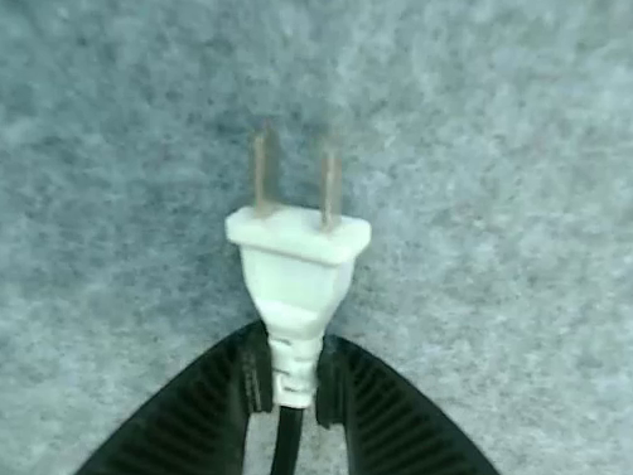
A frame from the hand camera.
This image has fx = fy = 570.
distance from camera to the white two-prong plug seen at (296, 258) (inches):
4
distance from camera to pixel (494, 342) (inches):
5
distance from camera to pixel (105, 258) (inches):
4
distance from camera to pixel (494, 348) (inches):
5
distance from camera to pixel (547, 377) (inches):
5
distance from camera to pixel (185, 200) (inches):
4
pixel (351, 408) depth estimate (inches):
4
